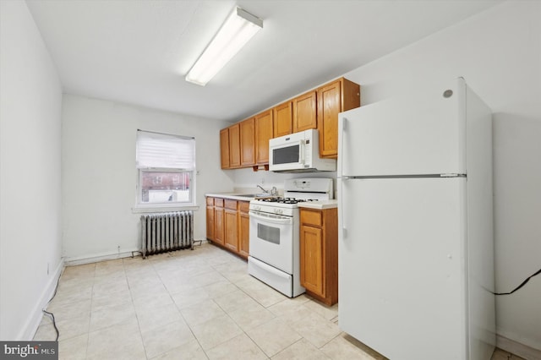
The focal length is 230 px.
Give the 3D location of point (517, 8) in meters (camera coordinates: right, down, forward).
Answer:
(1.75, -1.22, 1.63)

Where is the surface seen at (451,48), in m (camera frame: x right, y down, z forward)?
(1.52, -1.10, 1.92)

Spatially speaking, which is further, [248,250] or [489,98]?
[248,250]

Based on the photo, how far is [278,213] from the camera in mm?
2479

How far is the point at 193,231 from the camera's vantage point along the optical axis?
161 inches

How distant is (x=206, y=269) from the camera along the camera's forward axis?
10.2 ft

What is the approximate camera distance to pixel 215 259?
3520mm

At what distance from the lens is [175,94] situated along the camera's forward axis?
3328 mm

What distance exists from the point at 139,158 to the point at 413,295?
13.5 feet

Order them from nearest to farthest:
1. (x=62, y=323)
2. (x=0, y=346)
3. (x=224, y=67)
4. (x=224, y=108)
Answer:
1. (x=0, y=346)
2. (x=62, y=323)
3. (x=224, y=67)
4. (x=224, y=108)

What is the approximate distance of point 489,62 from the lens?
1.75m

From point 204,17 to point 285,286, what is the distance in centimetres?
250

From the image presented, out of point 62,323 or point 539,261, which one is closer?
point 539,261

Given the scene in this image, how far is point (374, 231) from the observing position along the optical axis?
1517 millimetres

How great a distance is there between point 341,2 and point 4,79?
7.28ft

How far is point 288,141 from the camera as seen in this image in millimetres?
2891

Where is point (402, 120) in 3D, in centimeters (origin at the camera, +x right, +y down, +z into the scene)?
(79, -36, 138)

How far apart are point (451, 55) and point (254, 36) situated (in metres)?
1.67

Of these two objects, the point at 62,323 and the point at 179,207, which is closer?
the point at 62,323

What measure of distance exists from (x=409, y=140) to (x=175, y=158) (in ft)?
12.6

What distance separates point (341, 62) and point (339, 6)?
33.2 inches

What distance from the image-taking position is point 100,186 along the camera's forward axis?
11.6ft

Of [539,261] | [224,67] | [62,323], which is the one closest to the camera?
[539,261]
